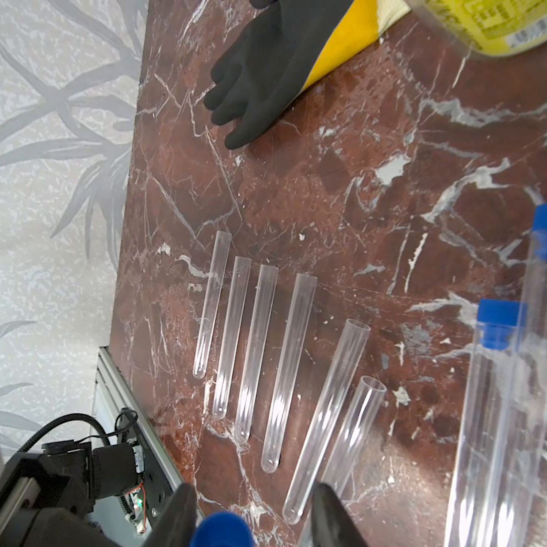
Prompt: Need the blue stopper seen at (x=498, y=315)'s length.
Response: 0.020 m

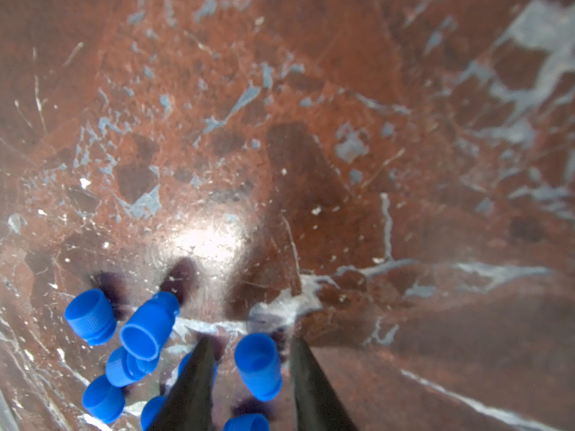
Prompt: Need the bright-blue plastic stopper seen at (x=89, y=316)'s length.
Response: 0.023 m

